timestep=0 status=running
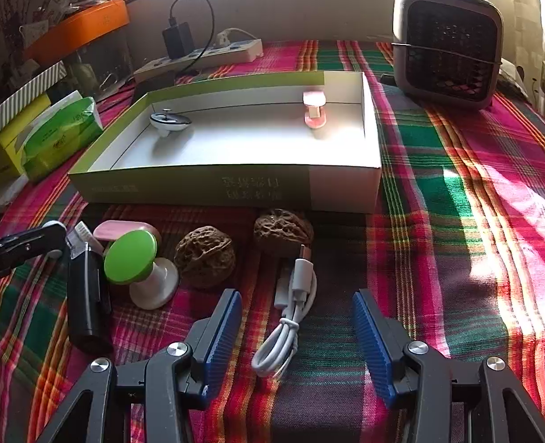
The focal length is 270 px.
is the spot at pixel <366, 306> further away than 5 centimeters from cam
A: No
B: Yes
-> B: Yes
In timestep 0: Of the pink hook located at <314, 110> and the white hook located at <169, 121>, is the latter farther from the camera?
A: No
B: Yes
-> B: Yes
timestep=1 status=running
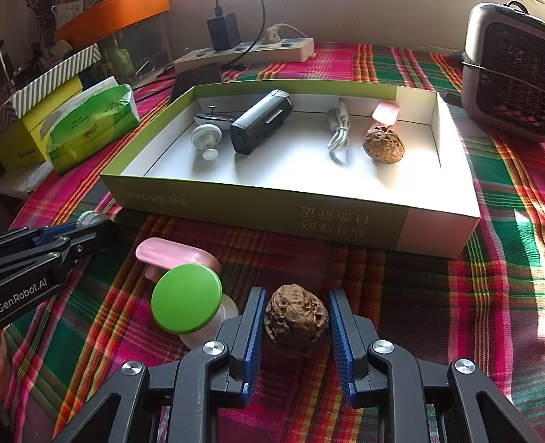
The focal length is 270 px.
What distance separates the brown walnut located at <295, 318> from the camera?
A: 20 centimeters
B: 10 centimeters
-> B: 10 centimeters
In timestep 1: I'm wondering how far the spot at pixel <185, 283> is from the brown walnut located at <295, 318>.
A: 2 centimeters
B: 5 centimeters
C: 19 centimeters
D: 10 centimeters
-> B: 5 centimeters
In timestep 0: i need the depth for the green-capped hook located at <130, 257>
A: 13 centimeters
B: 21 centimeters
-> A: 13 centimeters
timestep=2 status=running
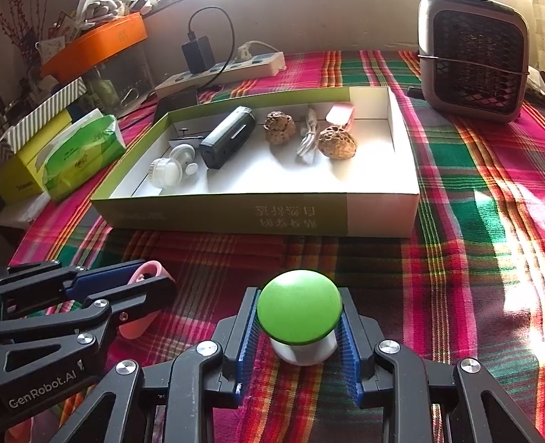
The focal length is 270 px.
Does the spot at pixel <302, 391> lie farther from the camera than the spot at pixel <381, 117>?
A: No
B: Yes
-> A: No
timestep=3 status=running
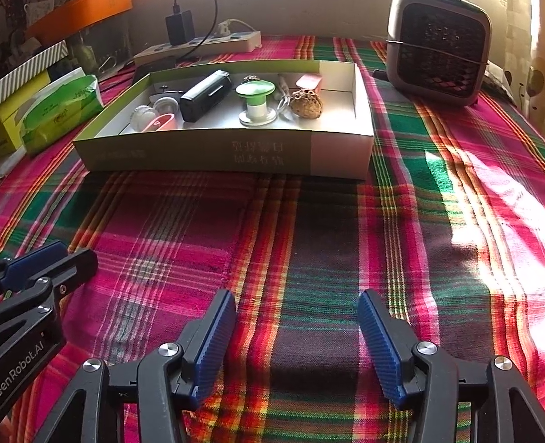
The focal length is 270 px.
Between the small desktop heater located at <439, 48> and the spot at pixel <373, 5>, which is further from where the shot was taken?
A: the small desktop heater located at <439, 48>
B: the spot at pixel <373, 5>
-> B: the spot at pixel <373, 5>
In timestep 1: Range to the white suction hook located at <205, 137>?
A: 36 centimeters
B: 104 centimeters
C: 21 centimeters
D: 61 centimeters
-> C: 21 centimeters
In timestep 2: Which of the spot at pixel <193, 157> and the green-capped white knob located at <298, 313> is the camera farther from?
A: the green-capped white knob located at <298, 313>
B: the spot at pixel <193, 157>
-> B: the spot at pixel <193, 157>
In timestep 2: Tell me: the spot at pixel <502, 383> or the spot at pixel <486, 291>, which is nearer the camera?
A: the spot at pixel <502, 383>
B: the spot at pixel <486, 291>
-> A: the spot at pixel <502, 383>
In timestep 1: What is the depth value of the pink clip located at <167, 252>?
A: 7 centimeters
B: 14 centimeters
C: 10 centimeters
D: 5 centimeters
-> B: 14 centimeters
